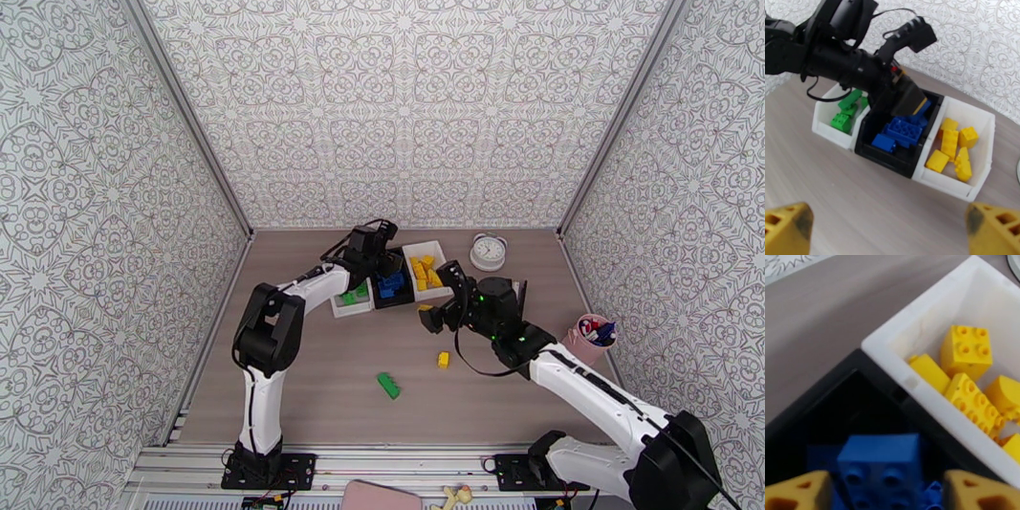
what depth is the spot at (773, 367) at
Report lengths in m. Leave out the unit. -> 0.219
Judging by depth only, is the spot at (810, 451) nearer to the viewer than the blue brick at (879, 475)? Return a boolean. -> false
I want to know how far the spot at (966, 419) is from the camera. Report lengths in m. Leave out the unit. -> 0.137
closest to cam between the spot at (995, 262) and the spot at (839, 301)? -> spot at (839, 301)
